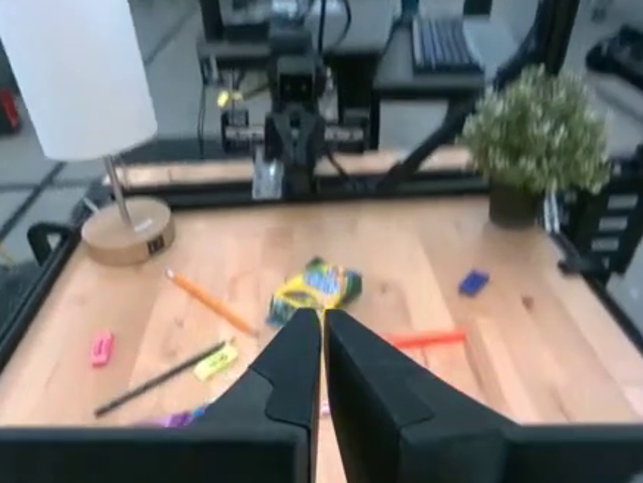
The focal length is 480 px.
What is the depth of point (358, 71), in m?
1.151
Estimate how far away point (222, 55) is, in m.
1.098
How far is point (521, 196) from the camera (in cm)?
66.2
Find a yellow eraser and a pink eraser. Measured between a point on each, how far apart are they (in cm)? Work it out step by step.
Yellow eraser: pixel (221, 360), depth ≈ 54.2 cm
Pink eraser: pixel (103, 342), depth ≈ 57.5 cm
Offset in the image plane ≈ 14.7 cm
Depth offset = 57.5 − 54.2 = 3.3 cm
Total distance = √(offset in the image plane² + depth offset²) = √(14.7² + 3.3²) = 15.1 cm
